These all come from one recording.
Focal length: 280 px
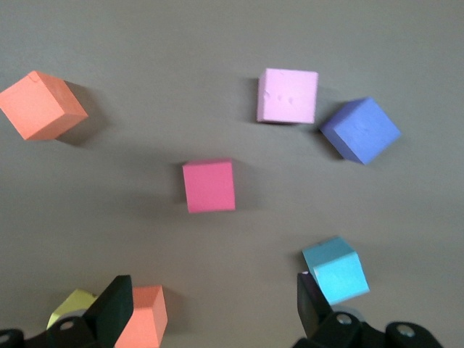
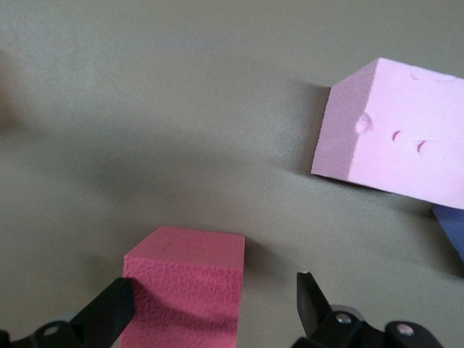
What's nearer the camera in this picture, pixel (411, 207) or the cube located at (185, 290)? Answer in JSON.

{"answer": "cube located at (185, 290)"}

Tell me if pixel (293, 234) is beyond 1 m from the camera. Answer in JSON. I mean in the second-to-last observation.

{"answer": false}

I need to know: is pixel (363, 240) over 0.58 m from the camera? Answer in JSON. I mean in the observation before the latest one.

{"answer": false}

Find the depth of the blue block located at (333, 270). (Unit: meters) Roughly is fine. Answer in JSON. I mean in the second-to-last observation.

{"answer_m": 0.37}

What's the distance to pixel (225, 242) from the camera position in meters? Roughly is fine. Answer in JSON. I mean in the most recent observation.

{"answer_m": 0.18}

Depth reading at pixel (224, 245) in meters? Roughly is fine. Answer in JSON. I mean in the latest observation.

{"answer_m": 0.17}

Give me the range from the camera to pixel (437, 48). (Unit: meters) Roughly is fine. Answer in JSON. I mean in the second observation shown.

{"answer_m": 0.18}

